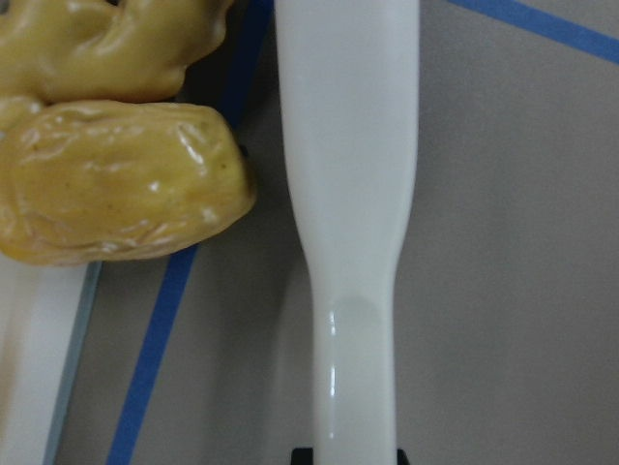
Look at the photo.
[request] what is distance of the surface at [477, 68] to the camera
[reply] Estimated at 194 millimeters.
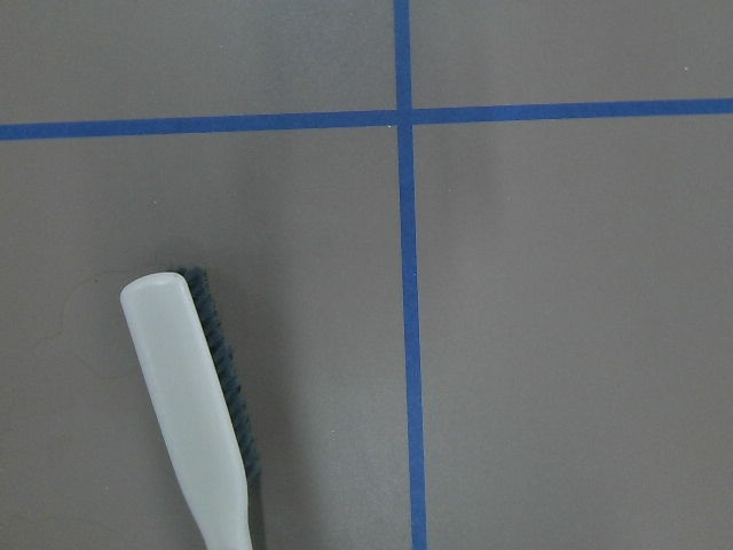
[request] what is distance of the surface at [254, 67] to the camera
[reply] Estimated at 341 millimeters.
